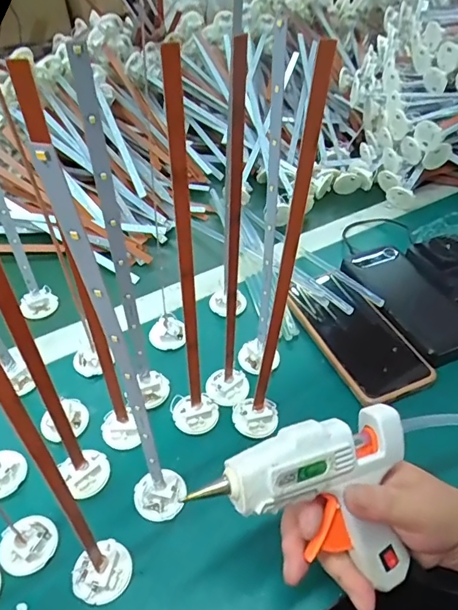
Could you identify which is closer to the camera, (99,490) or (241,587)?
(241,587)

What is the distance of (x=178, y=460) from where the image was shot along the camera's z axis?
38.3cm

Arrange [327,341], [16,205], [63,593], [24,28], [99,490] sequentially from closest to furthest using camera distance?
[63,593] < [99,490] < [327,341] < [16,205] < [24,28]

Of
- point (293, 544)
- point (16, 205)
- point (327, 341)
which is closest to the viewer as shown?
point (293, 544)

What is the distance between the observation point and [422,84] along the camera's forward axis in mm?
640

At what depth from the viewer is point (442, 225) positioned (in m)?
0.60

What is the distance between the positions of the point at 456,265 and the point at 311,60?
1.294ft

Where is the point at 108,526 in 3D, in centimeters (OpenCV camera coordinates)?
(-9.0, 16.4, 34.8)

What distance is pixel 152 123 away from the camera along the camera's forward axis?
698mm

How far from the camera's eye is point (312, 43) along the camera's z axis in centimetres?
71.9

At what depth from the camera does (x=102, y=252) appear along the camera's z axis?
56.4 cm

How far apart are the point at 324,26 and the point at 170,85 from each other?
651 millimetres

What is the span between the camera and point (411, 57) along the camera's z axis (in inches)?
25.66

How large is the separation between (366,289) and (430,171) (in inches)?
10.07

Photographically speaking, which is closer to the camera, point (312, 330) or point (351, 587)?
point (351, 587)

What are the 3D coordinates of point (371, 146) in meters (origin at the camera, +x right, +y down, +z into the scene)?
(0.199, -0.221, 0.660)

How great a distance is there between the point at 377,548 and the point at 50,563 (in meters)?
0.22

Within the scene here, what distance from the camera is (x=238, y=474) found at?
0.816 feet

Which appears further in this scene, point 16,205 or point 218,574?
point 16,205

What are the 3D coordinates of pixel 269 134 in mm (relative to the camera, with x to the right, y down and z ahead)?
(59, -248, 687)

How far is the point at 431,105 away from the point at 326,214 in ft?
0.67

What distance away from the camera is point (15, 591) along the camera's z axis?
1.036 ft

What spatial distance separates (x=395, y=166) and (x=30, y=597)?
61.2 cm
